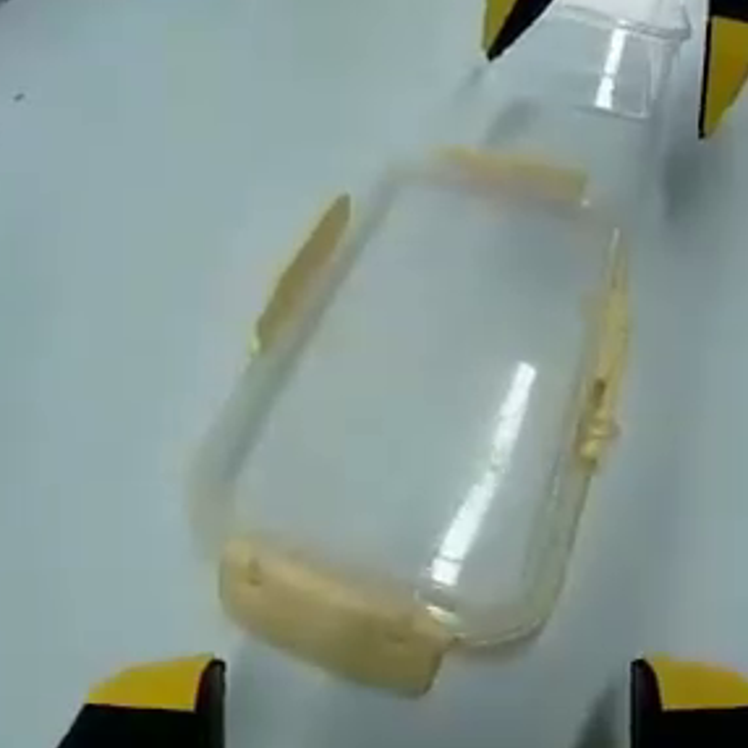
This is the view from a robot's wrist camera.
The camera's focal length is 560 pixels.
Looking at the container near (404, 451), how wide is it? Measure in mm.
approx. 119 millimeters

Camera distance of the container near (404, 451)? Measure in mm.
approx. 167 millimeters

